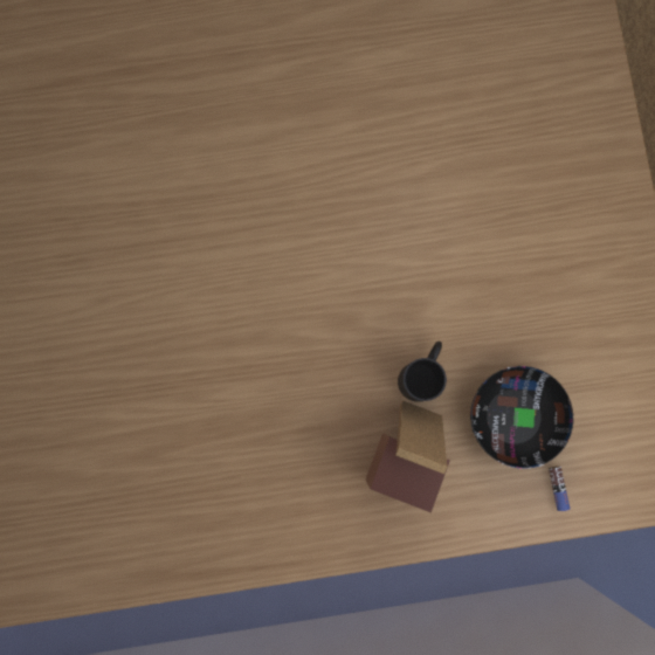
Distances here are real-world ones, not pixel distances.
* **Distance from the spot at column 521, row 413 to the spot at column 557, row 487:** 131mm
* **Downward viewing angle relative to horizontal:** 84 deg
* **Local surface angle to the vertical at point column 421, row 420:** 18 deg
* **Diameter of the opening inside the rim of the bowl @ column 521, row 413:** 160mm
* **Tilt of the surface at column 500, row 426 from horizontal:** 0 deg
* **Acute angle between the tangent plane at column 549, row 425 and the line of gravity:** 52 deg
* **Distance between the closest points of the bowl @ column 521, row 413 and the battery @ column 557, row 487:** 28mm
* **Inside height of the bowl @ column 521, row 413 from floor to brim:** 58mm
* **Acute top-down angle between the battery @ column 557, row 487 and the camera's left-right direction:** 79 deg
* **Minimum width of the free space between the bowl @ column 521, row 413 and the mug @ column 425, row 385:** 55mm
